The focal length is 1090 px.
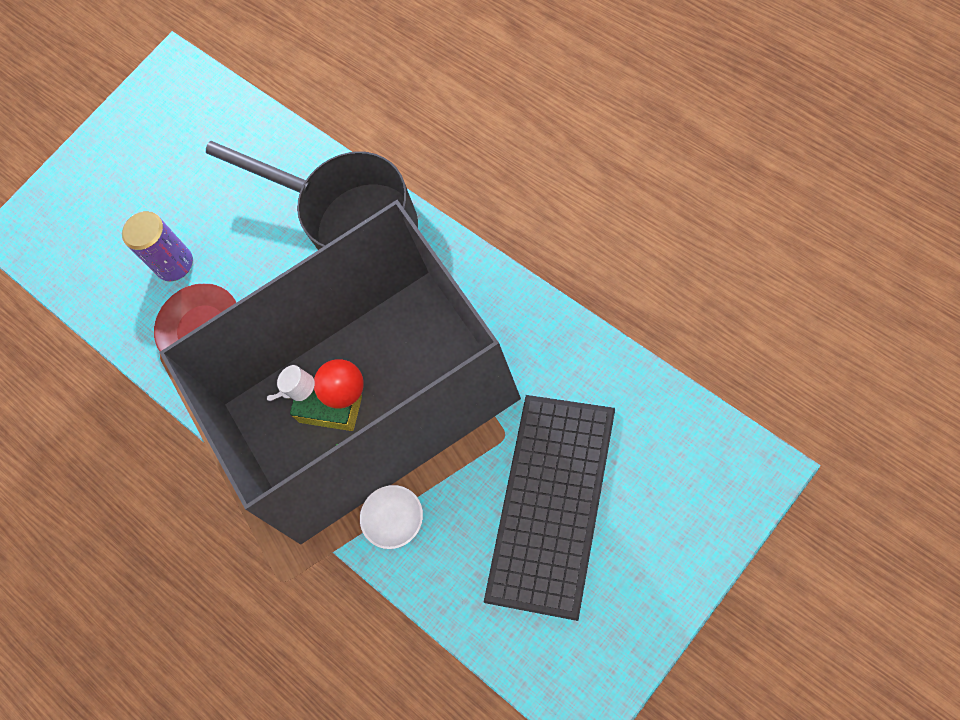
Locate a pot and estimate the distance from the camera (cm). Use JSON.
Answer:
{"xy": [333, 190], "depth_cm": 173.5}

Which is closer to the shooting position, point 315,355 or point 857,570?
point 315,355

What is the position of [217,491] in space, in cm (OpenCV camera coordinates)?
(-57.4, 28.7, 237.9)

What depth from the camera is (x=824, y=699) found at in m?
2.031

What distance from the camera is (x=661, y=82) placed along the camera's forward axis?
101.06 inches

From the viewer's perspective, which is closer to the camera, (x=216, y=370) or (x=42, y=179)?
(x=216, y=370)

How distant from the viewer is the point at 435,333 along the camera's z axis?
1.641m

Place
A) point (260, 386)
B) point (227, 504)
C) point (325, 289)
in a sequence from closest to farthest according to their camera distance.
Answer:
point (325, 289) < point (260, 386) < point (227, 504)

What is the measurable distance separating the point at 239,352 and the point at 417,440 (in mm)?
294

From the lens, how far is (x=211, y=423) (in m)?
1.465

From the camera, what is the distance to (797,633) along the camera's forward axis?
208.0cm

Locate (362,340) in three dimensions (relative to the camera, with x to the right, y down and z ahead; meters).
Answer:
(-0.179, -0.030, 1.657)

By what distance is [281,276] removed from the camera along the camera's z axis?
1.469 meters

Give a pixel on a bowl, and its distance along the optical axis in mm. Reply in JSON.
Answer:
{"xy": [391, 517], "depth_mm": 1548}

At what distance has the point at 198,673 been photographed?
224.1 centimetres

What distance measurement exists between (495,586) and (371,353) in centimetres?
40.4

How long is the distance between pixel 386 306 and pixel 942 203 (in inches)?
53.05

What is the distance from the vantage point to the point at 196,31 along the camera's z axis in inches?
112.33

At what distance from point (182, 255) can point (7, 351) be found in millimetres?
1104
